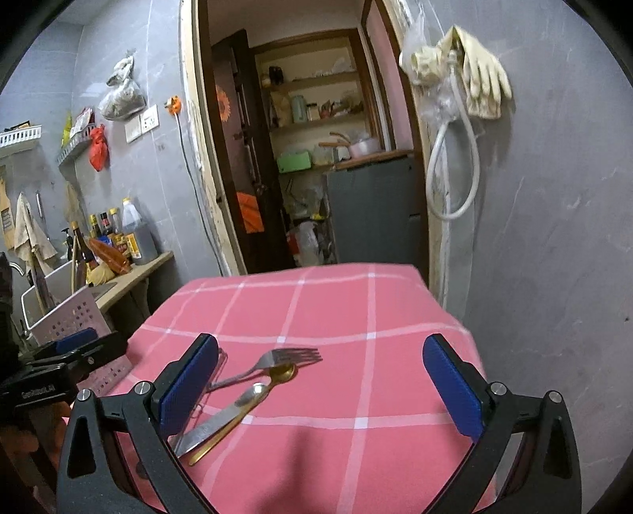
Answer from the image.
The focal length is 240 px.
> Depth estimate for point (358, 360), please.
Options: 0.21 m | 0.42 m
0.21 m
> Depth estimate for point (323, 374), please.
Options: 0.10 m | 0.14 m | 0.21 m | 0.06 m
0.21 m
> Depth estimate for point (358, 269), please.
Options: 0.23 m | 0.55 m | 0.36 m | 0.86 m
0.36 m
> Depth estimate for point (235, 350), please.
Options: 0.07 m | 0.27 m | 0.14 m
0.27 m
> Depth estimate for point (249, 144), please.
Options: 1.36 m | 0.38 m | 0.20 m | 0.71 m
1.36 m
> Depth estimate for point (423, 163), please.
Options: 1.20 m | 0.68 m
0.68 m
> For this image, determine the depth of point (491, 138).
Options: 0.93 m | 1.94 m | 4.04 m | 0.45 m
0.45 m
